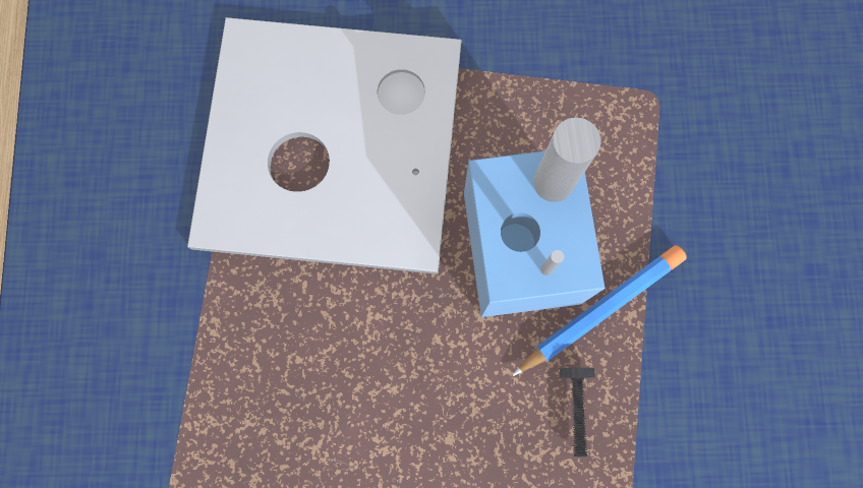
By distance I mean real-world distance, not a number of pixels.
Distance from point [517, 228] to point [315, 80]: 6 inches
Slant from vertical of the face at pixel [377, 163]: 90°
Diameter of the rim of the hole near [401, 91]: 1 inch
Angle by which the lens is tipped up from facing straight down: 11°
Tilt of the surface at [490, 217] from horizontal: 0°
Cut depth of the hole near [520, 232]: 1 inch
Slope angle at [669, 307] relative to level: 0°
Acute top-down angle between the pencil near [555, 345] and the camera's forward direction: 55°
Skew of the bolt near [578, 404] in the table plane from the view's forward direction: 0°
